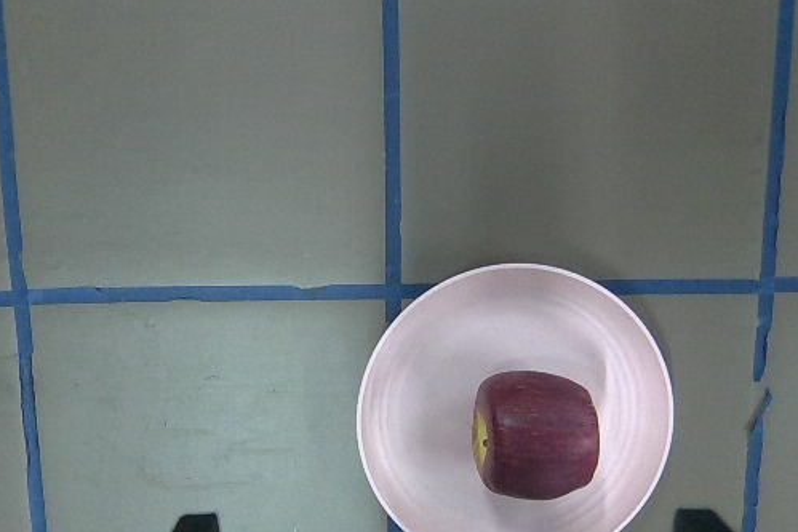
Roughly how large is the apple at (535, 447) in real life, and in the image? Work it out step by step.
Real span ≈ 7.4 cm
Edges: (535, 371), (535, 499)
Span in pixels = 499 − 371 = 128 px
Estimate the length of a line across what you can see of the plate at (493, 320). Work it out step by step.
Real span ≈ 19.7 cm
Edges: (357, 417), (672, 417)
Span in pixels = 672 − 357 = 315 px
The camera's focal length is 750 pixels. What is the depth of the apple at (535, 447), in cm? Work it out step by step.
Depth = focal length × real span / span in pixels = 750 × 7.4 / 128 = 43.4 cm
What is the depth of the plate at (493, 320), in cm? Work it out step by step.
Depth = focal length × real span / span in pixels = 750 × 19.7 / 315 = 46.9 cm
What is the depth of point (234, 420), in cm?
49.3
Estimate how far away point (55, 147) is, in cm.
46.5
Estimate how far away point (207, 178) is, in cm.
46.8
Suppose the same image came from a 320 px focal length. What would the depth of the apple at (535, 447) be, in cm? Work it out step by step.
Depth = focal length × real span / span in pixels = 320 × 7.4 / 128 = 18.5 cm
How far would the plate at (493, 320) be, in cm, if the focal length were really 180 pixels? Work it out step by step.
Depth = focal length × real span / span in pixels = 180 × 19.7 / 315 = 11.3 cm
